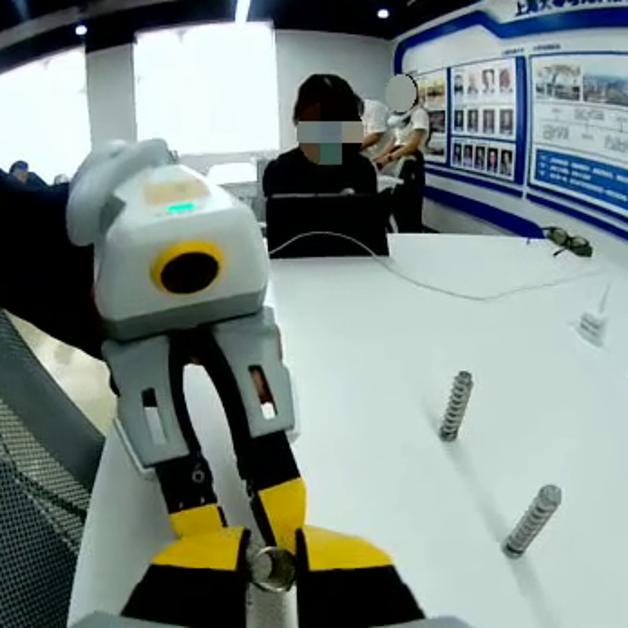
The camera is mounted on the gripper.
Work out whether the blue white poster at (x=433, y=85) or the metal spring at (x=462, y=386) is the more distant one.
blue white poster
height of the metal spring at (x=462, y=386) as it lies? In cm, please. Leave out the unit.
5.6
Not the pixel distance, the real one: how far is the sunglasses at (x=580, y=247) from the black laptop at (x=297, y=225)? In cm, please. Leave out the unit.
77.4
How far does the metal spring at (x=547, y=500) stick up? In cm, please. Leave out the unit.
5.7
